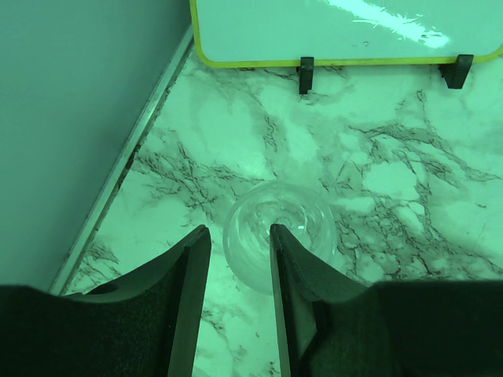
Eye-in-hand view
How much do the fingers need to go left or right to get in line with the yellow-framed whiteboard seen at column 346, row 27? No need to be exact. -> Right: 10 centimeters
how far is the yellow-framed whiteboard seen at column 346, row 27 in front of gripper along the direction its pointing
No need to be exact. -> Around 22 centimeters
